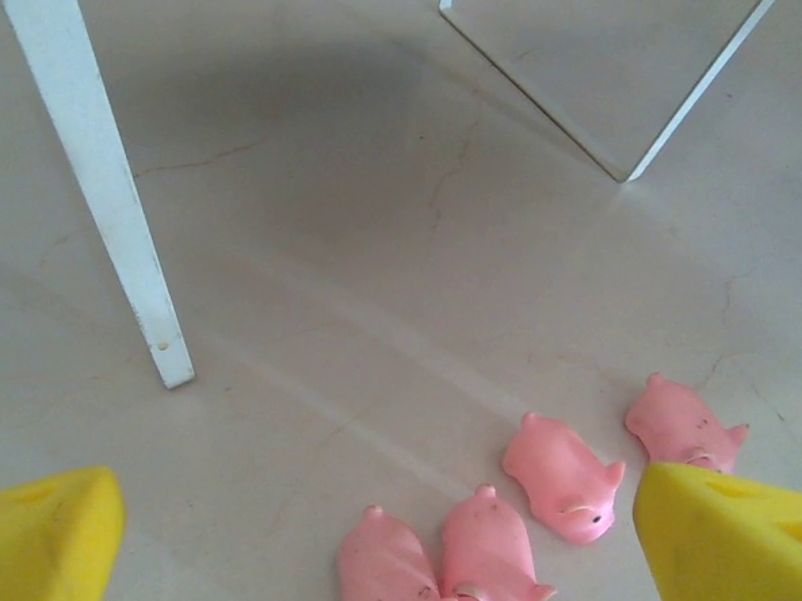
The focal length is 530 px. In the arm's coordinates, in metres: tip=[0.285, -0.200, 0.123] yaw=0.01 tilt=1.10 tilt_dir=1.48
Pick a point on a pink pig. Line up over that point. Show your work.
Pink pig: at (572, 490)
Going straight down, the gripper lands at: (321, 586)
Offset right in the image ≈ 0.085 m
Offset up in the image ≈ 0.027 m
Image right, in the arm's axes = (cos(yaw), sin(yaw)) = (cos(0.01), sin(0.01)) = (1.000, 0.010)
Image up, in the arm's axes = (-sin(yaw), cos(yaw)) = (-0.010, 1.000)
Move = offset right × image right + offset up × image up = 0.085 × (1.000, 0.010) + 0.027 × (-0.010, 1.000) = (0.085, 0.028) m
Goal = tip + move = (0.285, -0.200) + (0.085, 0.028) = (0.370, -0.172) m
Length of the move = √(0.085² + 0.028²) = 0.089 m
Lined up already (within 0.02 m)? 0.089 ≥ 0.02, so no
